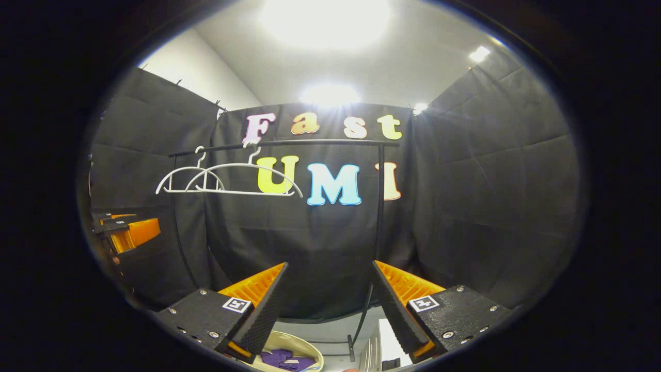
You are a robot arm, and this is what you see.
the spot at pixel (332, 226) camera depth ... 95.3 cm
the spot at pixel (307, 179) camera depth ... 106.1 cm
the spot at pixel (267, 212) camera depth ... 94.3 cm
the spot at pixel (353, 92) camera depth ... 234.6 cm
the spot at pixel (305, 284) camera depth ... 87.4 cm
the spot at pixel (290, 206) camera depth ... 95.9 cm
